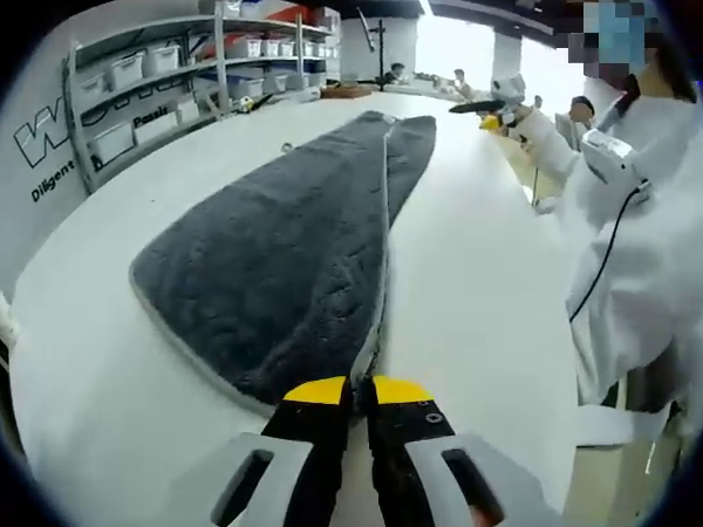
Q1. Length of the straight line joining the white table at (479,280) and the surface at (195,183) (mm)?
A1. About 445 mm apart.

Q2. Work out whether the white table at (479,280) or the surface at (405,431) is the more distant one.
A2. Probably the white table at (479,280).

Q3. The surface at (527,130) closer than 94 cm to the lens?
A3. Yes

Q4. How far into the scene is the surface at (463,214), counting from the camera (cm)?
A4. I'd estimate 27 cm.

